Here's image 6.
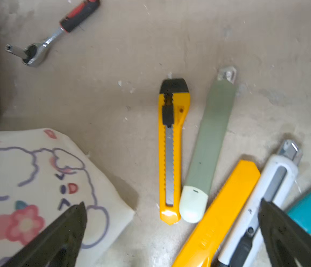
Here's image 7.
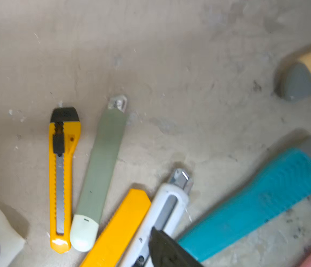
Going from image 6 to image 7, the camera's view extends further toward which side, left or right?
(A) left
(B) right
(B)
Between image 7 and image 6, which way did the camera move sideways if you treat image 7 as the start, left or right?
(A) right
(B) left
(B)
